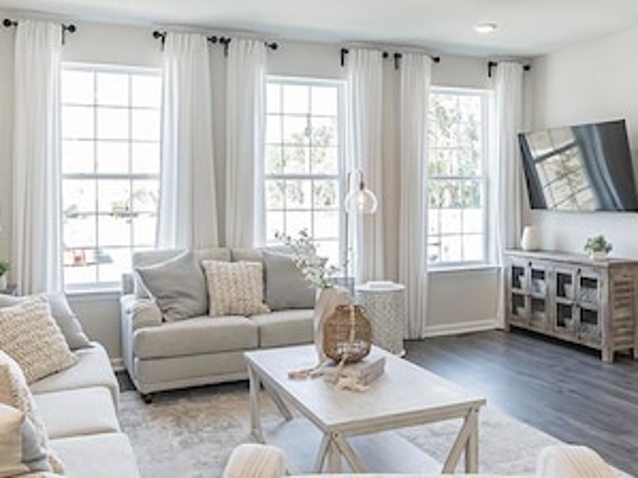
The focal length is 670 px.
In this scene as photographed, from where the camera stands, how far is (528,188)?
20.9ft

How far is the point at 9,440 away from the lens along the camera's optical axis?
1.73m

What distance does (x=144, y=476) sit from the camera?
3220 mm

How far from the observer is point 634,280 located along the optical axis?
5.24 meters

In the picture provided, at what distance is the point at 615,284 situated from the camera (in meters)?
5.17

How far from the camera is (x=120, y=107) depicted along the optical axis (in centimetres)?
523

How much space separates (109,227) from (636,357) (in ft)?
14.0

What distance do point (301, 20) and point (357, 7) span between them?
53 centimetres

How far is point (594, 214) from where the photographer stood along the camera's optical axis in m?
5.72

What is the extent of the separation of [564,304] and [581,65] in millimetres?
2105

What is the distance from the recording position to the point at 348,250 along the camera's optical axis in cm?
581

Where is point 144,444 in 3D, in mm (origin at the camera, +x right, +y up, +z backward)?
(-907, -1065, -3599)

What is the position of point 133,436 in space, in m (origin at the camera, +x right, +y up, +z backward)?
(-1.00, -1.06, -3.73)

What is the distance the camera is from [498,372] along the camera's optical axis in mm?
4937

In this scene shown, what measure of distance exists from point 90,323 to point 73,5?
2300 mm

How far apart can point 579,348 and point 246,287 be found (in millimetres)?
2846

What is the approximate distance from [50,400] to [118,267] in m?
2.44

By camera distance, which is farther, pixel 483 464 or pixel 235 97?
pixel 235 97

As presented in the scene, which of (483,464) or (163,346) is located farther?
(163,346)

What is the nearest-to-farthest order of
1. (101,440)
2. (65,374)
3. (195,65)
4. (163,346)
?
1. (101,440)
2. (65,374)
3. (163,346)
4. (195,65)

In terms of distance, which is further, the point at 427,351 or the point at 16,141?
the point at 427,351

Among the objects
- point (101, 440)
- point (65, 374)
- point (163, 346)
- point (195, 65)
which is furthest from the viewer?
point (195, 65)

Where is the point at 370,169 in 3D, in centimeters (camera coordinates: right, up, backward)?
(45, 61, -580)
